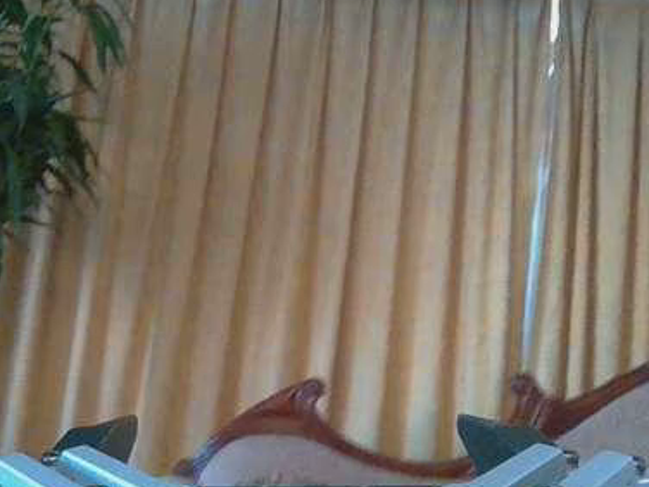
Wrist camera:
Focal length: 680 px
So how far away from us is the point at <163, 225> in this picture? No need to be exact.
Answer: Approximately 2.4 m
If you measured straight from the point at <366, 382> to the point at <292, 123> with a ruler, what would you get? No need to be exact.
Answer: Approximately 1.0 m
Could you work out the distance between the point at <163, 225> and the point at <352, 334>? No need to be exact.
Answer: Approximately 0.8 m
What's the distance to the point at <292, 123> from the camera position? No need to be exact.
Answer: Approximately 2.5 m
Where along the depth axis is the point at <366, 382>, counting from the camera? No need to be exact.
Answer: Approximately 2.3 m
Estimate depth: the point at <292, 106>. No need to be exact.
Answer: Approximately 2.5 m
